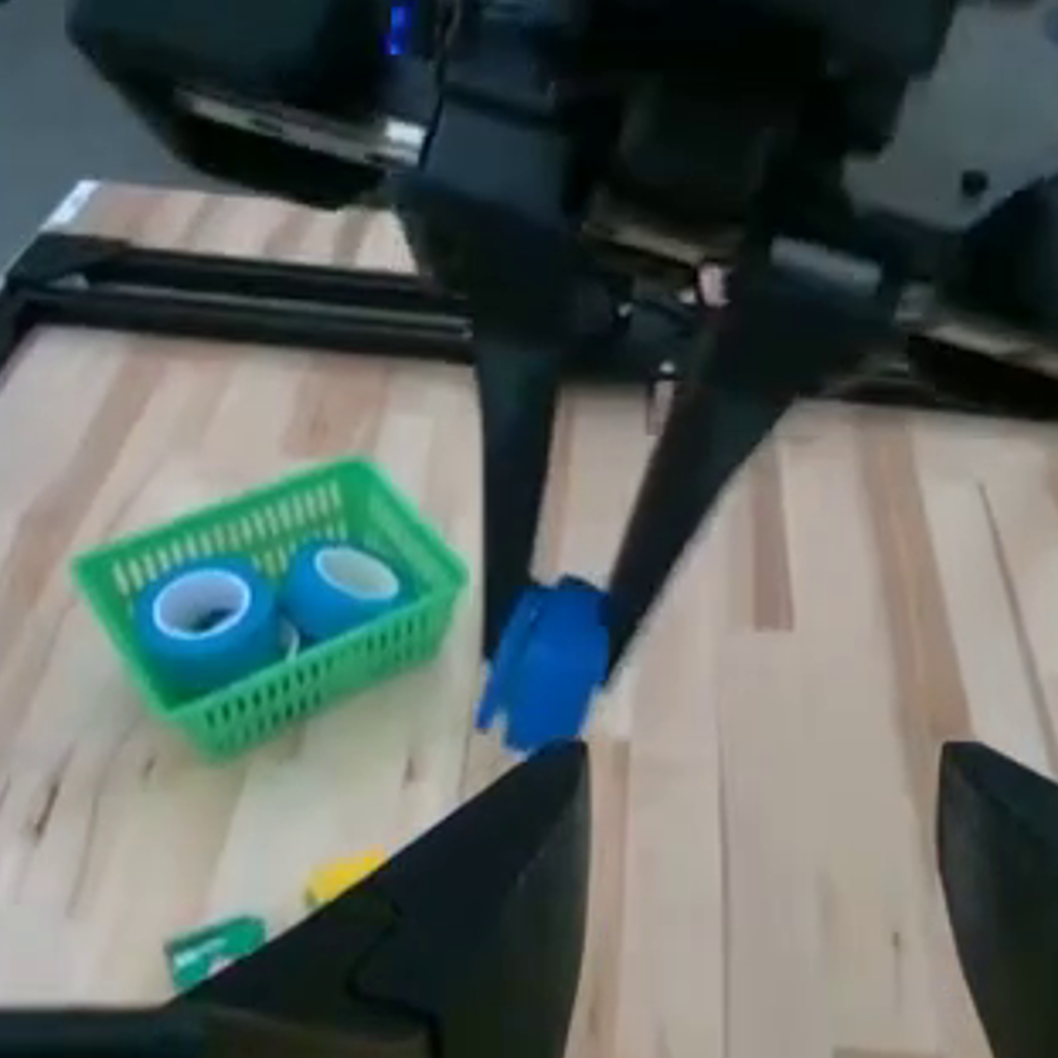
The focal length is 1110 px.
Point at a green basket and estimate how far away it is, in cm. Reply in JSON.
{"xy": [335, 501], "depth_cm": 57.8}
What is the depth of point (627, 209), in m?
0.189
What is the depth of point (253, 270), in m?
0.755
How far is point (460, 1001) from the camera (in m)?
0.062
